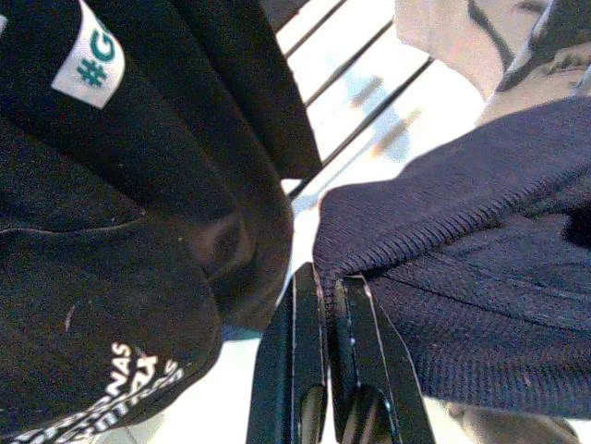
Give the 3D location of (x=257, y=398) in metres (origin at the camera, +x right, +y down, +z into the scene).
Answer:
(-0.007, 0.032, 0.067)

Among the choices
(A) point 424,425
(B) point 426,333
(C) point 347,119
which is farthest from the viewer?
(C) point 347,119

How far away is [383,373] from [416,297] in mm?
39

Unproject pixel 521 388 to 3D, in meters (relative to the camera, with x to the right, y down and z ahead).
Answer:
(0.055, 0.041, 0.091)

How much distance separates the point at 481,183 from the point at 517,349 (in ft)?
0.16

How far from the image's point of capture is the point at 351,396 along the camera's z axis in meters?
0.07

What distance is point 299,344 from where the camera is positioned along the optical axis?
7.5 centimetres

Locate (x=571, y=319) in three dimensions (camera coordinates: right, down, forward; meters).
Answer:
(0.075, 0.027, 0.101)

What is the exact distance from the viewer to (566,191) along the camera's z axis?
116 mm

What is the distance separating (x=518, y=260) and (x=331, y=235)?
55 mm

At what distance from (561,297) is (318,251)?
69 mm

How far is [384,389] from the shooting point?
2.61 inches

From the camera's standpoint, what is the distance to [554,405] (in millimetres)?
89

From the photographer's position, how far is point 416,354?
98 mm

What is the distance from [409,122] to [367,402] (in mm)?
795

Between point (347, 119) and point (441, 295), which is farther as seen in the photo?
point (347, 119)

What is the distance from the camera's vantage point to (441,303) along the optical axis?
102 millimetres

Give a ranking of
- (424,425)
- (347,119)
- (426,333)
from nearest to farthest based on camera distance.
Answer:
(424,425), (426,333), (347,119)

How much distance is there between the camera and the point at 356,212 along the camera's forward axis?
11.6 cm

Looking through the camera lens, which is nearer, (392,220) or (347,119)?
(392,220)

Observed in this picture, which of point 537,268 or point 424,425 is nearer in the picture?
point 424,425

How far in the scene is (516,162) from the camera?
0.402 ft

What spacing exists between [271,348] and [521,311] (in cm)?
7.2
